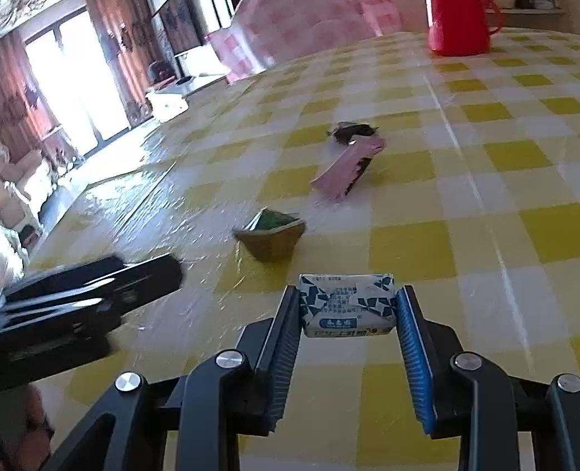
the surface at 350,0 behind the surface at 439,301 (depth): 37.9 in.
the surface at 257,460 distance from viewpoint: 5.7 in.
the surface at 557,317 depth value: 5.5 in.
the surface at 408,217 z-depth: 9.6 in.
the surface at 73,217 depth estimate: 19.3 in.
